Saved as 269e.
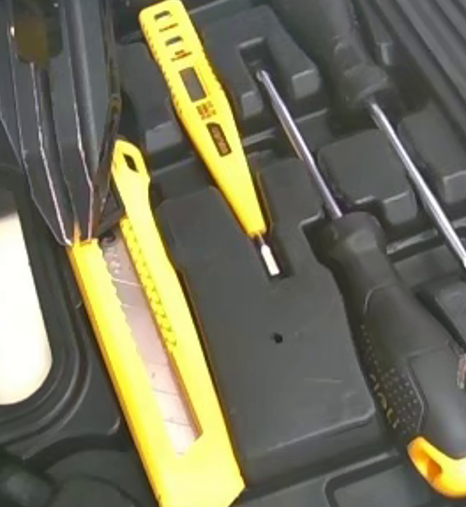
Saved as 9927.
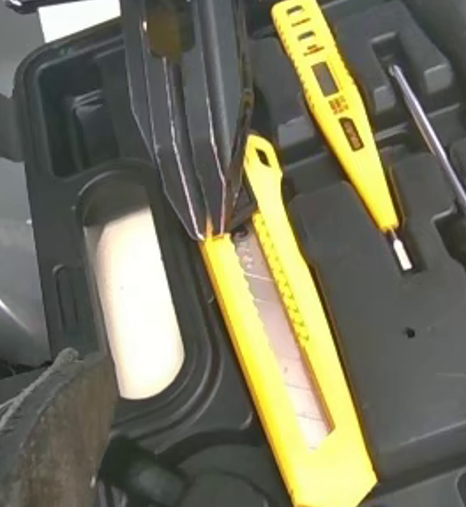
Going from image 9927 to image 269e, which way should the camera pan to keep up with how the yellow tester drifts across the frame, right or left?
left
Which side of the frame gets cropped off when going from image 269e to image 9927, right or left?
right
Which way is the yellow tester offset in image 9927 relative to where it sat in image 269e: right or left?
right
